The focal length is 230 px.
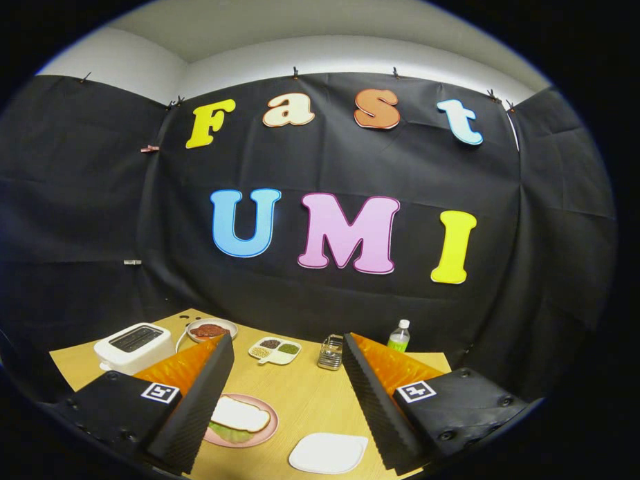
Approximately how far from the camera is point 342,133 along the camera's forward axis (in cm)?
78.1

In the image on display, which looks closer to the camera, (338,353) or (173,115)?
(338,353)

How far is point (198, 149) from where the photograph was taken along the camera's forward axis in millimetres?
923

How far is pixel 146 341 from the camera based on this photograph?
0.35 metres

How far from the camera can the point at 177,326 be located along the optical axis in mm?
735

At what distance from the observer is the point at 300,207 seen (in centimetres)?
81.7

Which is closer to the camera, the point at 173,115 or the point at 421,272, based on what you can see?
the point at 421,272

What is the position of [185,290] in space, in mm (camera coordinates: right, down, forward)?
(-666, 291, 960)

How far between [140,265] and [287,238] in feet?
2.86

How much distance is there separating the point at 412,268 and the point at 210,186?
2.972ft

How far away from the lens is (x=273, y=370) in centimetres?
55.5

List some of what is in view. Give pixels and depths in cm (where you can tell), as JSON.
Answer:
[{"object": "pink plate", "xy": [266, 434]}, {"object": "leafy greens", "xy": [228, 434]}, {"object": "white tray", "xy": [327, 452]}, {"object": "toaster", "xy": [134, 346], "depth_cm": 30.9}, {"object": "wooden table", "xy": [315, 404], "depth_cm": 41.0}]

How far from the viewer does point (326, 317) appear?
0.81 meters

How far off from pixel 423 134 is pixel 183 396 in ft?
3.17

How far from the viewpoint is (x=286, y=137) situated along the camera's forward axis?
0.83 metres

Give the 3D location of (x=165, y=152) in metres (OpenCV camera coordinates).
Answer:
(-0.849, -0.585, 0.972)

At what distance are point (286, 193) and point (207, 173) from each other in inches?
16.38

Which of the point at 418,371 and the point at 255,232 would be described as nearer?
the point at 418,371
